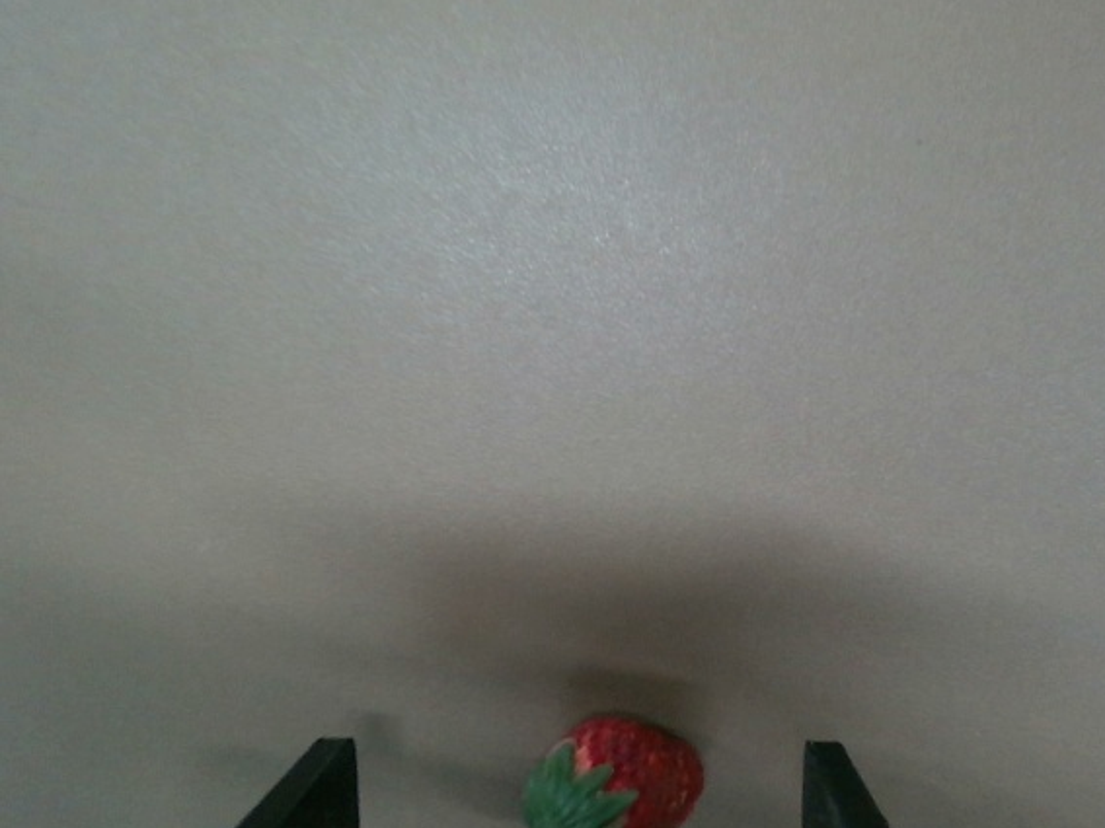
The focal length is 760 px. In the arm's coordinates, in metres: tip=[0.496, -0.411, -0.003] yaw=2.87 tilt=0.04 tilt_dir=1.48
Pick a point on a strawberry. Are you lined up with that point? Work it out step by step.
Strawberry: at (612, 793)
Spot straight below the gripper: (582, 757)
Offset right in the image ~ 0.007 m
Offset up in the image ~ 0.000 m
Image right, in the arm's axes = (cos(yaw), sin(yaw)) = (cos(2.87), sin(2.87)) = (-0.963, 0.268)
Image up, in the arm's axes = (-sin(yaw), cos(yaw)) = (-0.268, -0.963)
Move = offset right * image right + offset up * image up = 0.007 * (-0.963, 0.268) + 0.000 * (-0.268, -0.963) = (-0.007, 0.002) m
New position = tip + move = (0.496, -0.411) + (-0.007, 0.002) = (0.489, -0.409) m
Length of the move = sqrt((-0.007)**2 + 0.002**2) = 0.007 m
Lined up (within 0.02 m)? 0.007 < 0.02, so yes
